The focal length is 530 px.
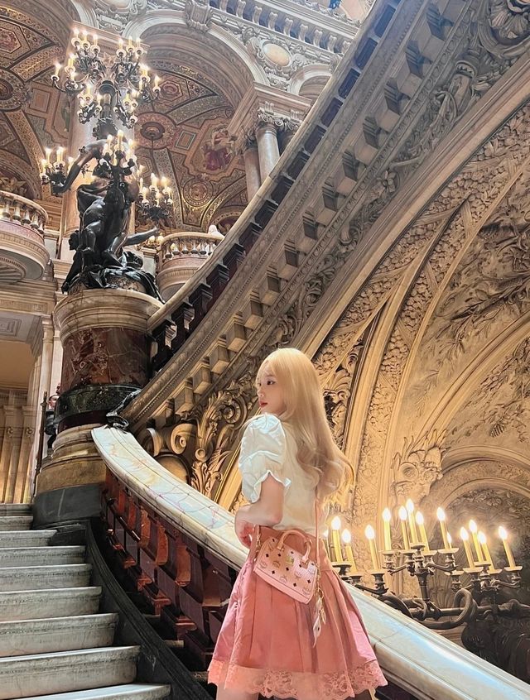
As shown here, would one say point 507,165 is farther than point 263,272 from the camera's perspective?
No

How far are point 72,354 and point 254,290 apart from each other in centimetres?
170

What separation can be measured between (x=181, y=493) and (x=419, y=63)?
2413mm

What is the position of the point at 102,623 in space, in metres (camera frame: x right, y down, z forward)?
(-0.70, 1.17, 2.28)

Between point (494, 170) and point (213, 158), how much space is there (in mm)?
14141

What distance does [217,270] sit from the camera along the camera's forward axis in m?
3.93

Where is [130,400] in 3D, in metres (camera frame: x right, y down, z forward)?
(-0.99, 0.37, 3.90)

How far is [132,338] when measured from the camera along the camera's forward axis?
14.0 feet

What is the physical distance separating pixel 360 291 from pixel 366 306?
0.42 ft

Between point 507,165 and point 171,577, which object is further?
point 507,165

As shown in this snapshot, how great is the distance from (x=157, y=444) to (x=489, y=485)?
443 cm

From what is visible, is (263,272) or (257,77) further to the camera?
(257,77)

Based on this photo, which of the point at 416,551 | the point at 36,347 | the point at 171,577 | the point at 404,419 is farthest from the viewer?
the point at 36,347

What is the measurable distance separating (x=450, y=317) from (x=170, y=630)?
295 centimetres

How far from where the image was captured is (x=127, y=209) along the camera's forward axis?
4.73 m

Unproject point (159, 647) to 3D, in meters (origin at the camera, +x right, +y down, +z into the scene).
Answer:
(-0.39, 1.10, 1.97)

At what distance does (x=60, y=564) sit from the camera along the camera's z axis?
301cm

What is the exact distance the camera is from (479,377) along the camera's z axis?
4.62 meters

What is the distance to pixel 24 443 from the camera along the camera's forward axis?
43.3ft

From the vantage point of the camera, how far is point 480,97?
2.58 metres

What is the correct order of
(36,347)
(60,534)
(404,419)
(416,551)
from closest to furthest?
(416,551), (60,534), (404,419), (36,347)

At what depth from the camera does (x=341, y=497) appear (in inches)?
169

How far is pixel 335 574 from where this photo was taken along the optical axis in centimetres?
129
